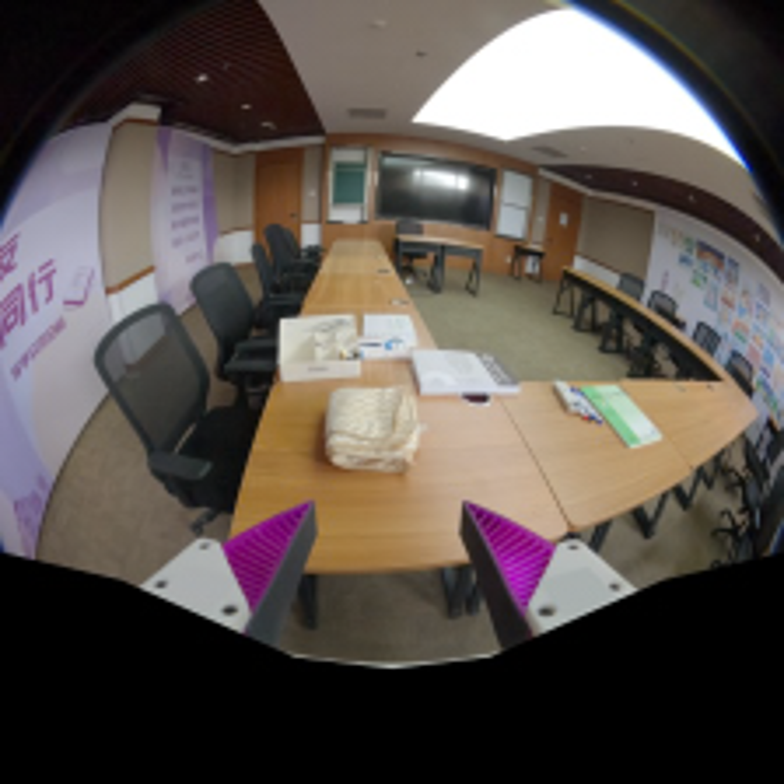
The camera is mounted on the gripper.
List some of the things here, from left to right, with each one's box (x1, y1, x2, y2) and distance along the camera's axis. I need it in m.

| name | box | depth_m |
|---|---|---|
| black office chair | [94, 304, 259, 536] | 0.798 |
| purple banner | [150, 130, 217, 312] | 2.602 |
| black office chair | [189, 262, 276, 406] | 1.094 |
| black office chair | [252, 242, 304, 336] | 1.877 |
| wooden door | [256, 150, 301, 242] | 4.368 |
| black office chair | [262, 224, 318, 294] | 2.377 |
| white box | [276, 315, 360, 382] | 0.830 |
| folded beige cloth | [326, 388, 420, 472] | 0.572 |
| white book | [357, 315, 416, 360] | 0.968 |
| black television screen | [374, 154, 497, 228] | 4.854 |
| black office chair | [396, 217, 430, 276] | 4.625 |
| white book | [413, 350, 518, 396] | 0.821 |
| wooden door | [542, 182, 581, 280] | 5.194 |
| green book | [581, 385, 662, 448] | 0.786 |
| black office chair | [598, 273, 644, 354] | 3.418 |

